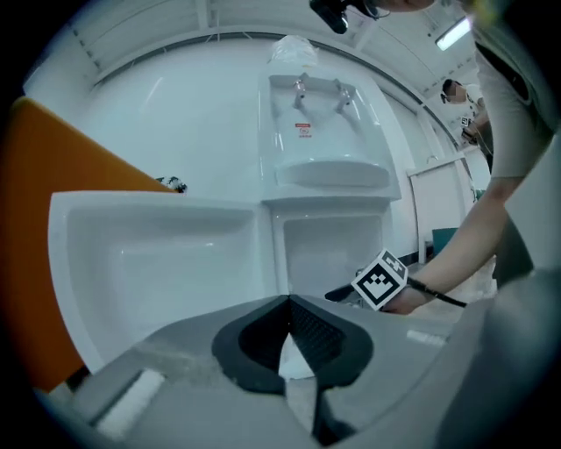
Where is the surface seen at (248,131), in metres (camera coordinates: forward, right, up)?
(0.615, -0.189, 0.513)

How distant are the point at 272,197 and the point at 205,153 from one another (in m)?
0.61

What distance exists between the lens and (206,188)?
555 mm

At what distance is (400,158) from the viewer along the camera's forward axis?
0.65 m

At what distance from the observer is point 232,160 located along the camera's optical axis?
58.8 cm

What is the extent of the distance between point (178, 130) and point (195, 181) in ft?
1.25

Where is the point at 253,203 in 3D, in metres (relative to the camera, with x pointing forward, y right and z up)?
(0.207, -0.048, 0.036)

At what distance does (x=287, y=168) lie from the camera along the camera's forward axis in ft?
0.71

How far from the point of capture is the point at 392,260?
187 mm

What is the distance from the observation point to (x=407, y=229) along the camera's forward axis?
1.774ft

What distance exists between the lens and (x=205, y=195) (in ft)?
1.81

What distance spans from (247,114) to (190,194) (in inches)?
22.02

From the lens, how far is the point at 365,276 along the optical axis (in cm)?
19.7

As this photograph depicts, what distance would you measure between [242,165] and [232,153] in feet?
0.28

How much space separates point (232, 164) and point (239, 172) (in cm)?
5.7

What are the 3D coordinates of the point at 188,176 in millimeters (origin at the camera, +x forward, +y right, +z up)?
(541, -460, 243)

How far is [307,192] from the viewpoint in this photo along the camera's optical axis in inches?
8.85
